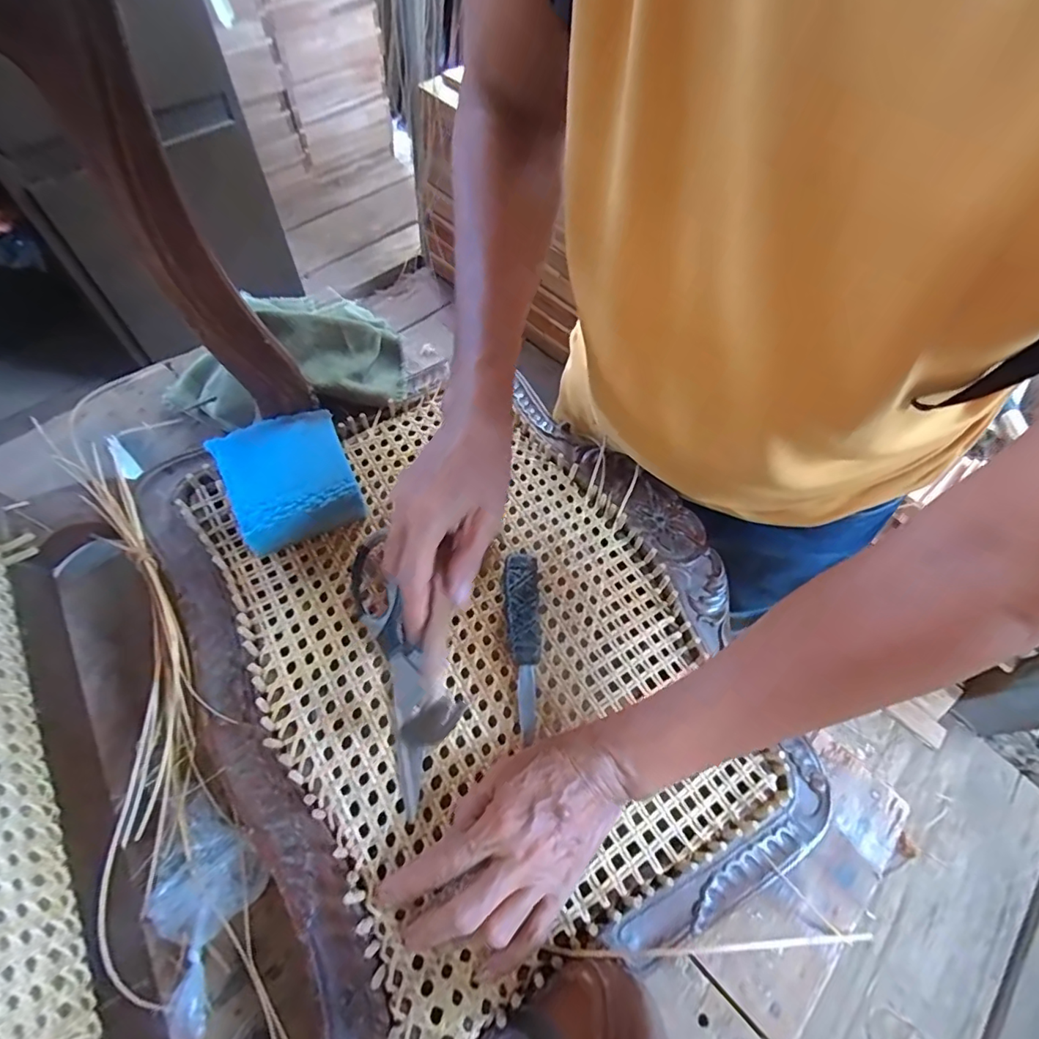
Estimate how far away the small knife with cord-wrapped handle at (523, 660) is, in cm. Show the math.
Endpoints: (520, 552), (525, 745)
Real size ≈ 15.2 cm
Size in the image = √((525 − 520)² + (745 − 552)²) = 193 px
Focal length ≈ 520 px
Depth = focal length × real size / size in the image = 520 × 15.2 / 193 = 41.0 cm
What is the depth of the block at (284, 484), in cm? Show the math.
Endpoints: (263, 420), (311, 538)
Real size ≈ 10.4 cm
Size in the image = √((311 − 263)² + (538 − 420)²) = 127 px
Depth = focal length × real size / size in the image = 520 × 10.4 / 127 = 42.6 cm
